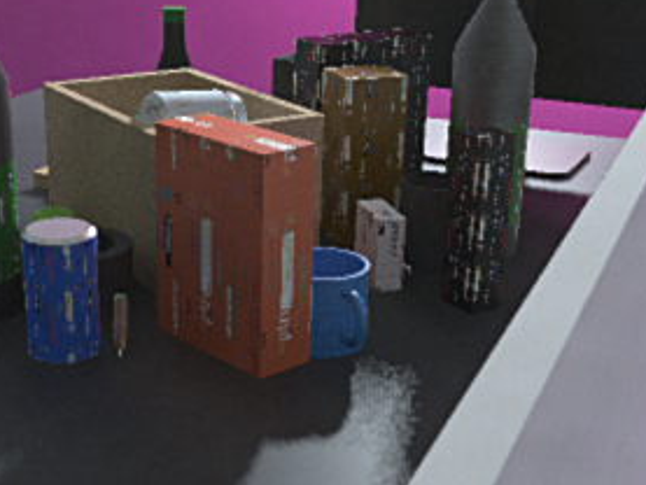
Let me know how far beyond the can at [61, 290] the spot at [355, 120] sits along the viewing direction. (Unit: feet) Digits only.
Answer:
1.1
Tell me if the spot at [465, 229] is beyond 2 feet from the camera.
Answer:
Yes
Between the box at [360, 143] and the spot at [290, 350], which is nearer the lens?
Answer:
spot at [290, 350]
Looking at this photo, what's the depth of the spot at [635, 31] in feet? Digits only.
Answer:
5.4
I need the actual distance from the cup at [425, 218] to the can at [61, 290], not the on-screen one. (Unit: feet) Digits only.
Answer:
1.4
